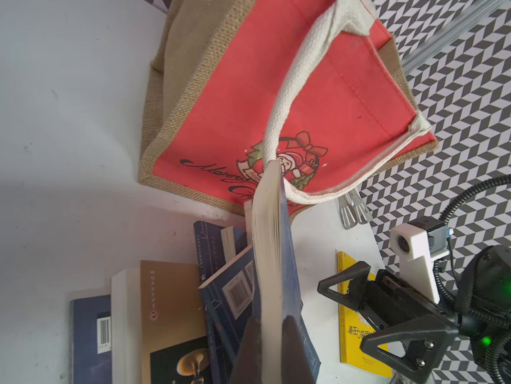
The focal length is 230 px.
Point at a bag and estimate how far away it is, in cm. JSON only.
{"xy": [315, 100], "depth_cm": 20.0}
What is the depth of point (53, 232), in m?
0.220
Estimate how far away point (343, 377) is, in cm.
40.2
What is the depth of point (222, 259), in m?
0.266
